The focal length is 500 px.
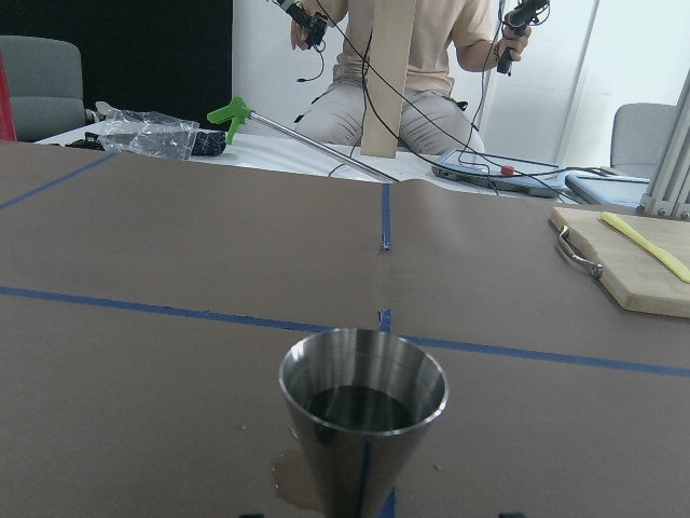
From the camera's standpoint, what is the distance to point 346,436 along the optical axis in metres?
0.123

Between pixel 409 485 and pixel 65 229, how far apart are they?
1.361 feet

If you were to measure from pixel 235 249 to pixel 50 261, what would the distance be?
0.158 m

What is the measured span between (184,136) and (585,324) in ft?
2.825

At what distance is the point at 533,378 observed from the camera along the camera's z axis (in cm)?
34.2

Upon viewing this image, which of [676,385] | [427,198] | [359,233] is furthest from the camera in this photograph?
[427,198]

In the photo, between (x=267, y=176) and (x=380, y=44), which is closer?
(x=267, y=176)

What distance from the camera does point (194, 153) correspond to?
1152 millimetres

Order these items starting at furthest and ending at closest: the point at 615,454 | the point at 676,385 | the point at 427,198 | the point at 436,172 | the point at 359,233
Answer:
the point at 436,172 > the point at 427,198 > the point at 359,233 > the point at 676,385 > the point at 615,454

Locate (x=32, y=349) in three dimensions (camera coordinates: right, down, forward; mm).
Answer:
(-202, 56, 322)

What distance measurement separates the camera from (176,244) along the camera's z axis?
0.484 metres

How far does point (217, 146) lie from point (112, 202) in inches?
24.72

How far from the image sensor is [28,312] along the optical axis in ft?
1.178

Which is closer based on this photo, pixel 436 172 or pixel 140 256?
pixel 140 256

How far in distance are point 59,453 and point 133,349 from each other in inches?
3.54

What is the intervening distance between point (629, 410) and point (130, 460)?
297mm

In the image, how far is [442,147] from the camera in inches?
58.41

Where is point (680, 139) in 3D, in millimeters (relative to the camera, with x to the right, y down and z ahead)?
(441, -161, 656)

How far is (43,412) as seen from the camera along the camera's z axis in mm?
274

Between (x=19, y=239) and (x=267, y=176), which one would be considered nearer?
(x=19, y=239)

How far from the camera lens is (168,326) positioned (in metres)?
0.358

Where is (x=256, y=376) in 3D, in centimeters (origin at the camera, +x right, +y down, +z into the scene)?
(-5.7, 7.2, 31.8)

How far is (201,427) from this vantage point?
274mm
